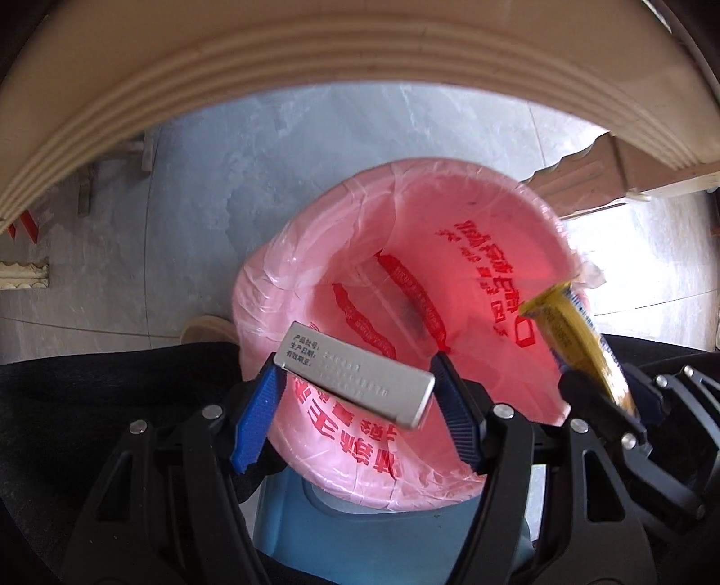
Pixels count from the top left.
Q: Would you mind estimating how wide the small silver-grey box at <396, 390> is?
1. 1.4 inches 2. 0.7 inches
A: 2
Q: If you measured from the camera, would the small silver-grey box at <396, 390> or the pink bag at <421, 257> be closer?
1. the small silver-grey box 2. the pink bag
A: 1
